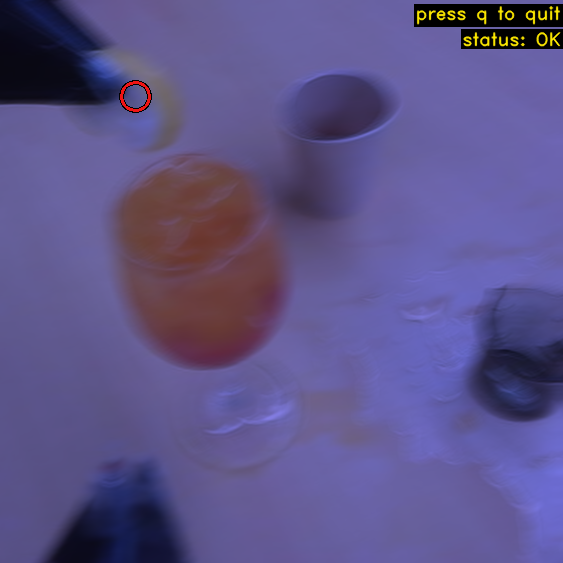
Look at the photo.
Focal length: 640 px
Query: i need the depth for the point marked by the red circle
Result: 238 mm
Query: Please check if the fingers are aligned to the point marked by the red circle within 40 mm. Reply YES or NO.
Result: YES
